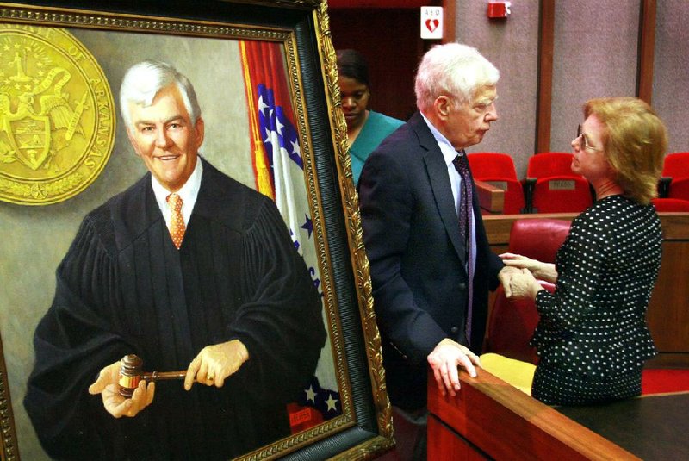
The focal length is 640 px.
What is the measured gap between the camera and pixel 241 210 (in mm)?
977

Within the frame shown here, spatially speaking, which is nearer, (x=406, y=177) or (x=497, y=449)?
(x=497, y=449)

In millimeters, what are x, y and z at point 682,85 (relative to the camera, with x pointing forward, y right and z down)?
(6441, 3385, -1449)

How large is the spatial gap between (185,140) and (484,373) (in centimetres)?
69

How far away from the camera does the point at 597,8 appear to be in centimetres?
621

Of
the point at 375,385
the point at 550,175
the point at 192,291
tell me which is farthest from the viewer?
the point at 550,175

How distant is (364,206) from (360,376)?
1.79 feet

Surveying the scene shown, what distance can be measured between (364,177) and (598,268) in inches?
23.0

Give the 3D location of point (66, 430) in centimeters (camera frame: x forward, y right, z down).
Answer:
(78, -34, 24)

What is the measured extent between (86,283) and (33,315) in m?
0.07

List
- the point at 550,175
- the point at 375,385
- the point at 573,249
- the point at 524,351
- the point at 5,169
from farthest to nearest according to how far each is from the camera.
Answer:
1. the point at 550,175
2. the point at 524,351
3. the point at 573,249
4. the point at 375,385
5. the point at 5,169

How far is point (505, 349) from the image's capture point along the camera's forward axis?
6.93 feet

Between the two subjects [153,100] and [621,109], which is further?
[621,109]

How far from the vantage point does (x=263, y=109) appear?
101 cm

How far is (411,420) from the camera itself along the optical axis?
155cm

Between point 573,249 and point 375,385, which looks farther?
point 573,249

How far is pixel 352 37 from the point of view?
6.79m

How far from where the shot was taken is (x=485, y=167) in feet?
18.2

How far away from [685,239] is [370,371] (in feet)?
8.32

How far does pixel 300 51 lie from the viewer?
1060 mm

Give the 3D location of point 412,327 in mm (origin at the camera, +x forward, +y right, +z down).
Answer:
(1338, 141, 202)

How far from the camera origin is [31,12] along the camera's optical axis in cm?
77

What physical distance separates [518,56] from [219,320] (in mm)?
5821
